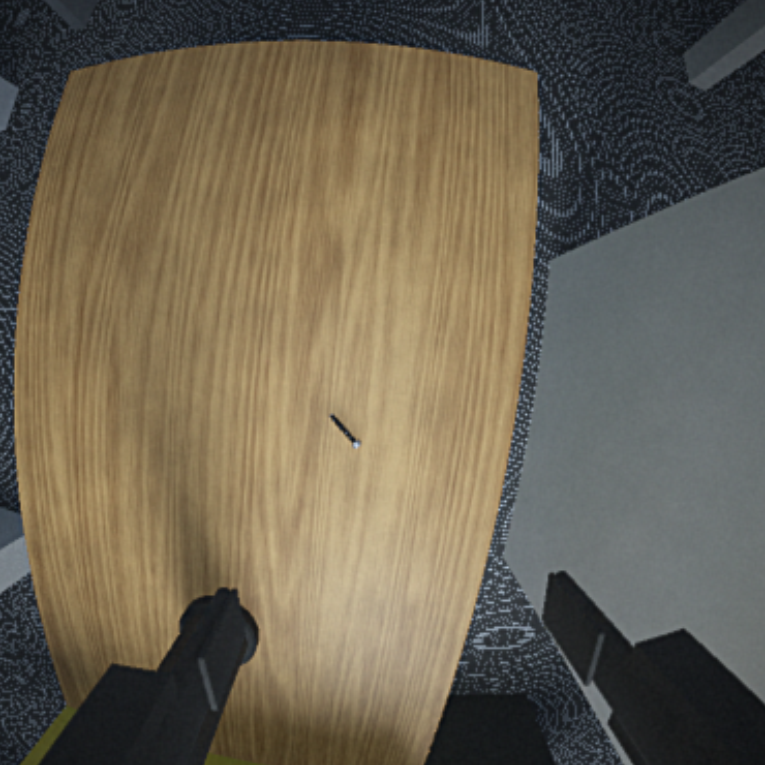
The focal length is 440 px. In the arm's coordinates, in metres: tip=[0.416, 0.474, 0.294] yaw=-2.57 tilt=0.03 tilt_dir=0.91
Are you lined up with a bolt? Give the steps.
Bolt: at (346, 433)
Spot straight below the gripper: (378, 438)
Gap right in the image ~ -0.029 m
Gap up in the image ~ 0.007 m
Image right, in the arm's axes = (cos(yaw), sin(yaw)) = (cos(-2.57), sin(-2.57)) = (-0.841, -0.541)
Image up, in the arm's axes = (-sin(yaw), cos(yaw)) = (0.541, -0.841)
Move = gap right * image right + gap up * image up = -0.029 * (-0.841, -0.541) + 0.007 * (0.541, -0.841) = (0.028, 0.010) m
New position = tip + move = (0.416, 0.474) + (0.028, 0.010) = (0.444, 0.484) m
Distance to move = sqrt(0.028**2 + 0.010**2) = 0.030 m
Lined up (within 0.02 m)? 0.030 >= 0.02, so no
